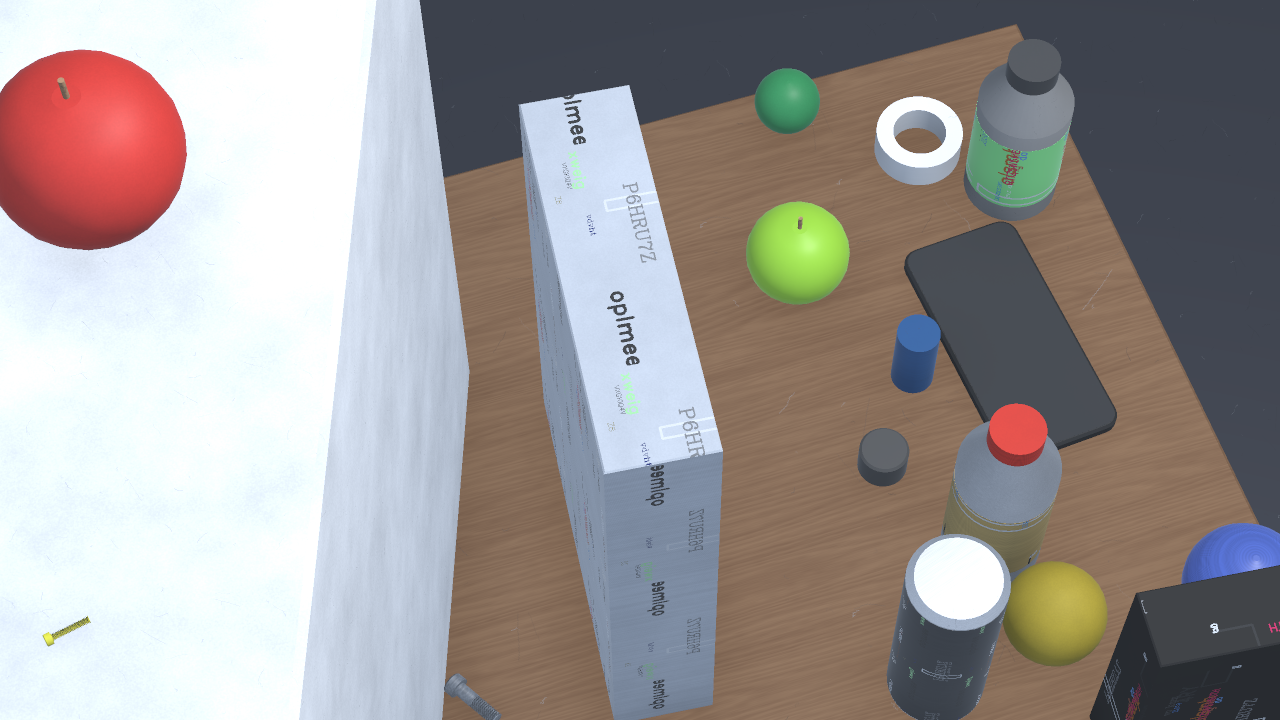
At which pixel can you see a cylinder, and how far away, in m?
[883,457], 1.464 m

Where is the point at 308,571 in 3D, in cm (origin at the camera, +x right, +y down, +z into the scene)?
(-11.9, 7.6, 93.1)

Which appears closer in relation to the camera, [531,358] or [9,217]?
[9,217]

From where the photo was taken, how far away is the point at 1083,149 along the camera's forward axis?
8.045 feet

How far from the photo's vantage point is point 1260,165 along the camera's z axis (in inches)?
96.12

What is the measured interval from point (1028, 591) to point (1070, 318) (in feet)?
0.69

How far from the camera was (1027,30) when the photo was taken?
2521mm

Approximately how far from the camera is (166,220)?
1.00m

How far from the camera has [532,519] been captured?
1.47 meters

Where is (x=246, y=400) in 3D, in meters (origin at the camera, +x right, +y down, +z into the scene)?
(-0.146, 0.015, 0.965)

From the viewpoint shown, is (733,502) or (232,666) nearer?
(232,666)

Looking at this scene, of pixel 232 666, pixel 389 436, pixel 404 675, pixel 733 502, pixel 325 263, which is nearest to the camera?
pixel 232 666

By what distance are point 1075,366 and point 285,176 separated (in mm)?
632

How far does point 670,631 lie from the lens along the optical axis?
4.312 ft

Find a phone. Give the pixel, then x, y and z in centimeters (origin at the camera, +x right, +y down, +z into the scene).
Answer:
[1009, 332], at (21.5, -1.6, 151.7)

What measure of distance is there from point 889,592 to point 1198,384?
3.144 feet

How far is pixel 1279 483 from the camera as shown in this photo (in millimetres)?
2277

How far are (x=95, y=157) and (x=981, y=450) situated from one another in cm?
57.5

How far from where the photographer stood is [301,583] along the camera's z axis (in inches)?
36.56
